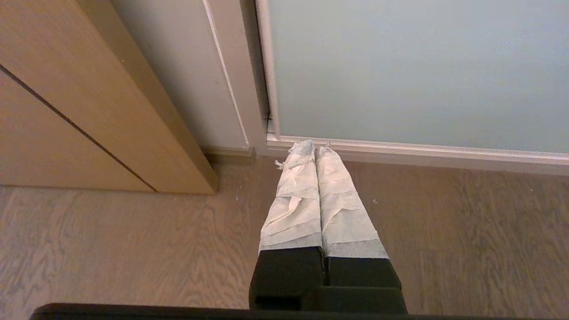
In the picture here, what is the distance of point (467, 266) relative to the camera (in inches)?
26.47

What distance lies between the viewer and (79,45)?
29.3 centimetres

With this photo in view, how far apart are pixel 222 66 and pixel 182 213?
1.393 ft

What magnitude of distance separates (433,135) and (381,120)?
15.3 centimetres

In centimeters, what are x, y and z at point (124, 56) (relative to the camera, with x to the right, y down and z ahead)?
(-18.0, -11.9, 32.1)

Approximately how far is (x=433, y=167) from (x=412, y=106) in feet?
0.91

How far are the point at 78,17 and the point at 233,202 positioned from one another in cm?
54.8

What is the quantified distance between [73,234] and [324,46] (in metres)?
0.75

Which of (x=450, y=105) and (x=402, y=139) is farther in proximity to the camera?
(x=402, y=139)

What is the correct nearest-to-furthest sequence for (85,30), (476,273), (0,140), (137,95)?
(85,30) → (137,95) → (0,140) → (476,273)

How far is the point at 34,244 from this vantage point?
0.71 meters

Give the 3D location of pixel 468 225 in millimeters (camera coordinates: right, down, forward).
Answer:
(460, 156, 715)

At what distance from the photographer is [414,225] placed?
718 millimetres

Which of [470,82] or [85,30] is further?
[470,82]

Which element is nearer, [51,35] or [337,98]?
[51,35]

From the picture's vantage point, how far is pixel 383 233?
2.331ft

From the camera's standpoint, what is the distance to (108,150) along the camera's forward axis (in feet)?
1.71

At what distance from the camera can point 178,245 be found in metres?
0.71

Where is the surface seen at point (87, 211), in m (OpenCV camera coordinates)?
(-0.515, 0.128, 0.746)

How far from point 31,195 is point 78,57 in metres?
0.67

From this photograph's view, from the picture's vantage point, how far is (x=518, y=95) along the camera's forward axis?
0.54 metres

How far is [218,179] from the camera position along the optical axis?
2.552 ft

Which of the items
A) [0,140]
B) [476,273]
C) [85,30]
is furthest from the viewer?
[476,273]
